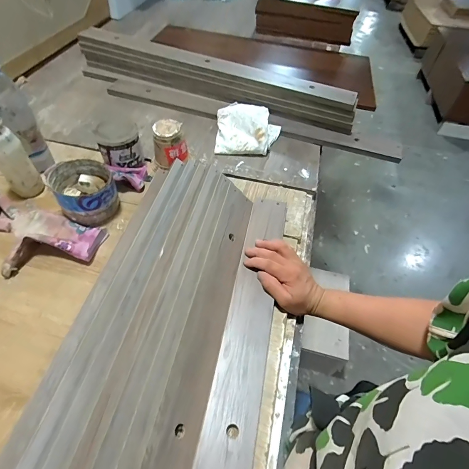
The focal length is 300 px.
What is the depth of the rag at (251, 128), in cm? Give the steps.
Opposite edges: (217, 130), (281, 129)
Real size ≈ 15.5 cm
Size in pixels = √((281 − 217)² + (130 − 129)²) = 64 px
Distance = focal length × real size ÷ size in pixels = 300 × 15.5 ÷ 64 = 72.7 cm
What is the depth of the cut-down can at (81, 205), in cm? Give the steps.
Opposite edges: (44, 183), (115, 183)
Real size ≈ 13.3 cm
Size in pixels = 115 − 44 = 71 px
Distance = focal length × real size ÷ size in pixels = 300 × 13.3 ÷ 71 = 56.2 cm
